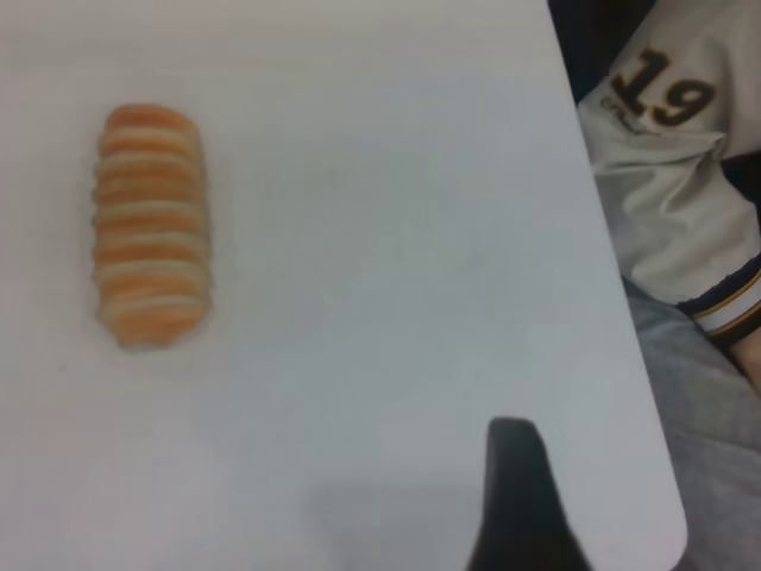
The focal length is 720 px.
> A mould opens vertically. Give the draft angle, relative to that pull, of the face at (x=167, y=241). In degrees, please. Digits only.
85
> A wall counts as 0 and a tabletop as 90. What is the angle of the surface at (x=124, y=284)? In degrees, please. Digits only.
68
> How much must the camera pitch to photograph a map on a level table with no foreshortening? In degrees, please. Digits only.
21
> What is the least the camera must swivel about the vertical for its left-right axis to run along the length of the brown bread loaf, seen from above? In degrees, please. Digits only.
84
